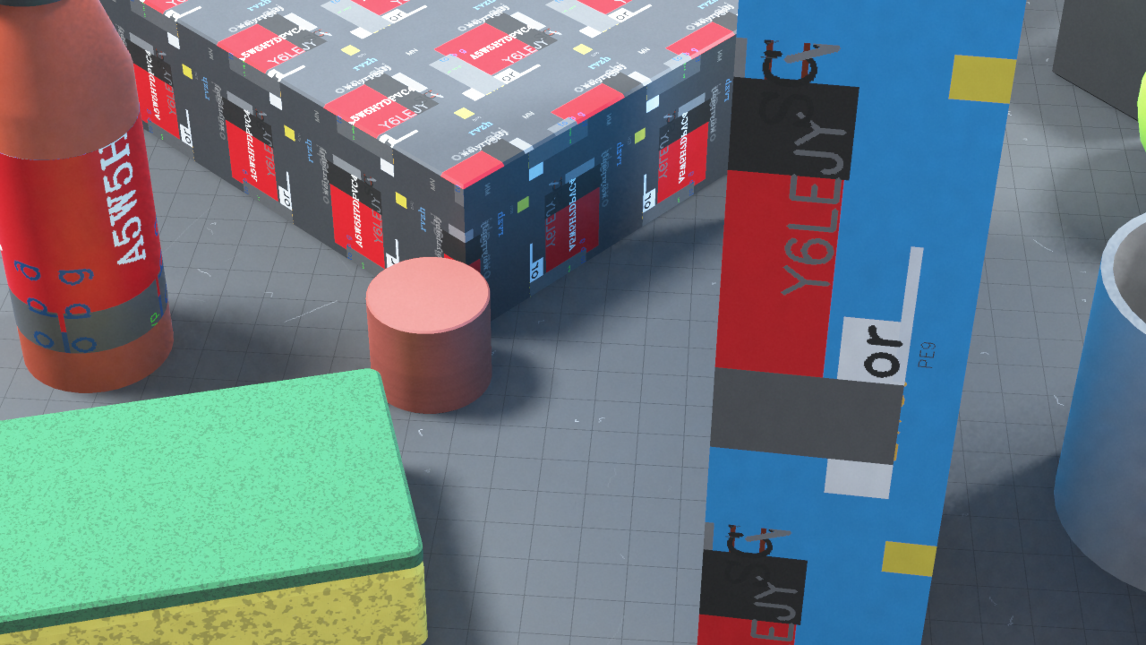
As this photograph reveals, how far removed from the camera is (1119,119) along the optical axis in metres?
0.71

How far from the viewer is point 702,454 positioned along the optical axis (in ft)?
1.90

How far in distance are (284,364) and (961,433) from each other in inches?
7.77

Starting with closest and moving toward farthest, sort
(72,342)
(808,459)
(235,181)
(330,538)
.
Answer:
1. (808,459)
2. (330,538)
3. (72,342)
4. (235,181)

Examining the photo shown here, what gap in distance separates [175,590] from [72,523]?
3.6 centimetres

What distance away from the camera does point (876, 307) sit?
440 mm

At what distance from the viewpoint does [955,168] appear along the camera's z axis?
1.364ft

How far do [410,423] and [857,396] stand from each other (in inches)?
6.73

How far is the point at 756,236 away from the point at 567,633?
13.9 cm

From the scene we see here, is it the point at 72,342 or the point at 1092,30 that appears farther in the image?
the point at 1092,30

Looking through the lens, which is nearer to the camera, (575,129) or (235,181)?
(575,129)

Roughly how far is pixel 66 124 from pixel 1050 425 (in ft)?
0.94

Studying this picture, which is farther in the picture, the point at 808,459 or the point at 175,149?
the point at 175,149

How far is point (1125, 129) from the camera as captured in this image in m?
0.71

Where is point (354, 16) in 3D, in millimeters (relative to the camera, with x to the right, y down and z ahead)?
(-70, -97, 656)

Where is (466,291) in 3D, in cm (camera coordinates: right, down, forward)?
(-3.0, -0.9, 58.5)

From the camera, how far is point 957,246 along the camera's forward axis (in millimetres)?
428

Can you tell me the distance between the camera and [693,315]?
2.055ft

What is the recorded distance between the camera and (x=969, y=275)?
432 mm

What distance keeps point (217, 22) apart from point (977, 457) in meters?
0.27

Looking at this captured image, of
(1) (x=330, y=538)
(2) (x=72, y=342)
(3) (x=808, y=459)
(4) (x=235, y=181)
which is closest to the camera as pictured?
(3) (x=808, y=459)

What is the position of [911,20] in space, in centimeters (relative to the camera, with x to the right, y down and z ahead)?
(6.5, -5.8, 39.6)

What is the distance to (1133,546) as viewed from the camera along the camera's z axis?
532mm
